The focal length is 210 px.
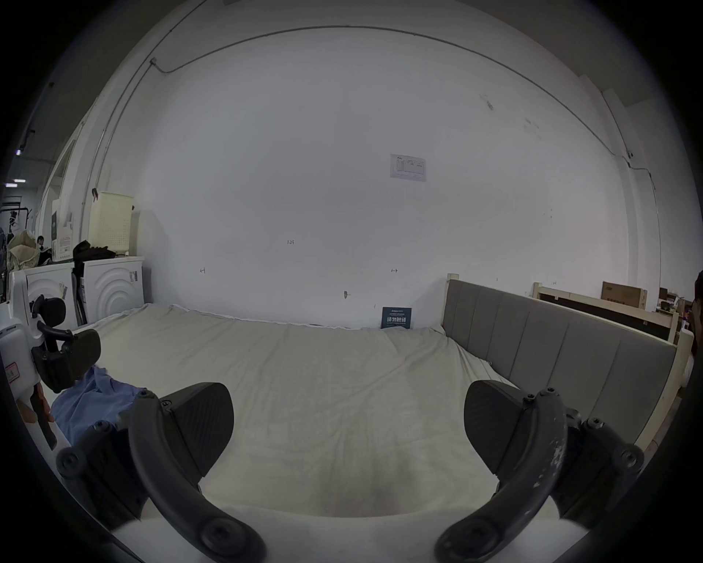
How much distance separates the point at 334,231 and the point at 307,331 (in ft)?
1.884

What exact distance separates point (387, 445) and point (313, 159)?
1368 millimetres

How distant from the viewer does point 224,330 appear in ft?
2.910

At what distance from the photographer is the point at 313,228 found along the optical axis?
116.5 centimetres

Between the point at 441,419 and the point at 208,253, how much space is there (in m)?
1.504

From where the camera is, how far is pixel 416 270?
1.198m

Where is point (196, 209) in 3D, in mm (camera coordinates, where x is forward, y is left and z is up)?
(1134, 1091, 506)

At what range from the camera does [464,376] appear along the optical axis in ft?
1.939

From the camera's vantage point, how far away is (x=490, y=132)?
1.074 metres

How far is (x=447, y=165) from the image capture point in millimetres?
1119

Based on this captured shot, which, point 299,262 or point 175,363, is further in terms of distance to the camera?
point 299,262

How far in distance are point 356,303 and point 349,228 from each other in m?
0.440

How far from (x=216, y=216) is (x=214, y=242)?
0.586ft

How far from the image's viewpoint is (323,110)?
106.2 cm

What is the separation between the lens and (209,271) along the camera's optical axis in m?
1.186

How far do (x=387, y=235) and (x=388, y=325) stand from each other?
53.6cm

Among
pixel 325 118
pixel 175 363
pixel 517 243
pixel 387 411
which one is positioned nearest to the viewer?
pixel 387 411

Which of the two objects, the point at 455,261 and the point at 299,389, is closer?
the point at 299,389

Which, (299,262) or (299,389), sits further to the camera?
(299,262)

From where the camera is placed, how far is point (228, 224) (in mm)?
1153

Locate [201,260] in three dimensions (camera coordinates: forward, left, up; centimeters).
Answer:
(117.6, 102.9, 15.0)

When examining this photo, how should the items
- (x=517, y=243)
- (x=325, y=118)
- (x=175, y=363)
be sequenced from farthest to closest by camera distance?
(x=517, y=243), (x=325, y=118), (x=175, y=363)

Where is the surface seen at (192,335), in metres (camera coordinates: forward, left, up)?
(0.753, 0.730, -0.245)
